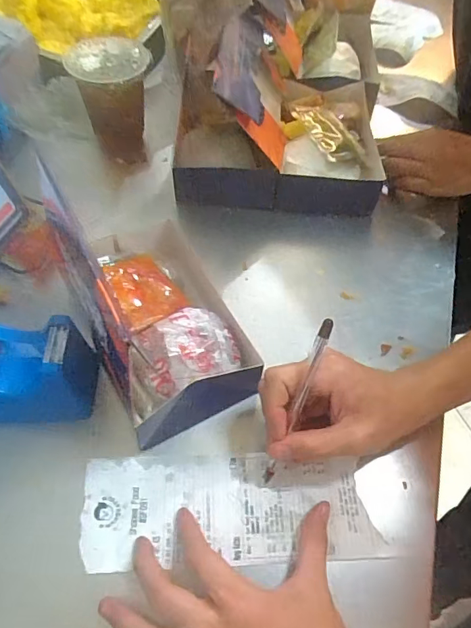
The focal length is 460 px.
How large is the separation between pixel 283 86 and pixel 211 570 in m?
0.485

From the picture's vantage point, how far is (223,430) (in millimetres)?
373

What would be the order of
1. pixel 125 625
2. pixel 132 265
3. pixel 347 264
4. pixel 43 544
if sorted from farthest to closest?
pixel 347 264, pixel 132 265, pixel 43 544, pixel 125 625

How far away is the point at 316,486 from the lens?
0.354 metres

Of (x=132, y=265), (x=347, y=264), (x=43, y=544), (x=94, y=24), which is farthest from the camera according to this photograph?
(x=94, y=24)

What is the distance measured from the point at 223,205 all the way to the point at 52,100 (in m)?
0.249

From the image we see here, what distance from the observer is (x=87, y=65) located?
0.468 metres

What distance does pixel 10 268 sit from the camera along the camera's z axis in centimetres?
44.2

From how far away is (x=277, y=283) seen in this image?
18.07 inches

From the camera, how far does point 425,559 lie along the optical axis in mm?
335

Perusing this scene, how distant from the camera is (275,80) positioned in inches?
20.00

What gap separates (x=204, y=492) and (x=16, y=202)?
13.14 inches

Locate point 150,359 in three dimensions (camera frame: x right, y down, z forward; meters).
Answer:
(-0.065, 0.035, 0.354)

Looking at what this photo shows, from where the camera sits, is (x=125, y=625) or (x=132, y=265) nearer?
(x=125, y=625)

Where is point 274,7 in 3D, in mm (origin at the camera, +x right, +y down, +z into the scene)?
(43, -336, 503)

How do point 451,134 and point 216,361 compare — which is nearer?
point 216,361

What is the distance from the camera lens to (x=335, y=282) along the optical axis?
1.520 ft

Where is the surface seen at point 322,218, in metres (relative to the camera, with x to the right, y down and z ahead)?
(0.095, -0.105, 0.503)

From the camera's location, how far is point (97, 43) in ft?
1.581

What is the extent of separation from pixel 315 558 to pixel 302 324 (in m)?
0.204

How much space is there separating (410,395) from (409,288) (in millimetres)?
160

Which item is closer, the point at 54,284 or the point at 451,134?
the point at 54,284

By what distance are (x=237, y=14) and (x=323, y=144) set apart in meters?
0.149
